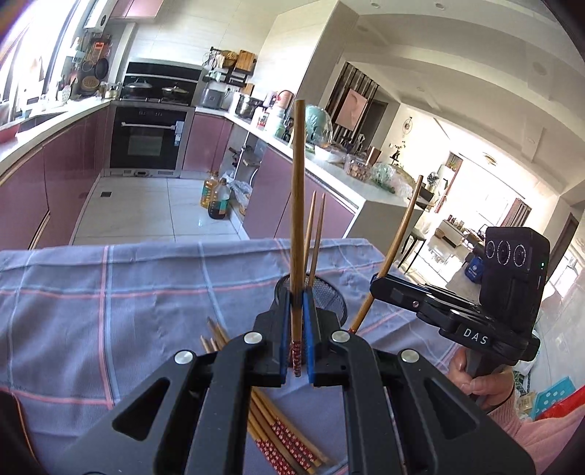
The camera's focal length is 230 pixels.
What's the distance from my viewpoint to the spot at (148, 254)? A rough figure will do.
The depth is 31 cm.
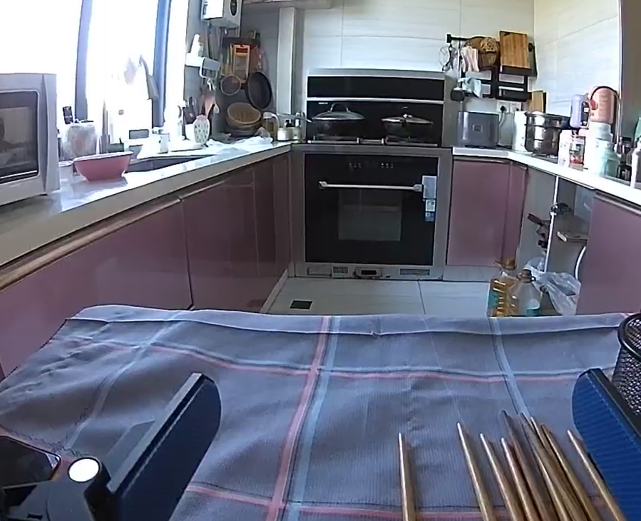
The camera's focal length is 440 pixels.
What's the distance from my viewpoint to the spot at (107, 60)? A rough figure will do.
The depth is 191 cm.
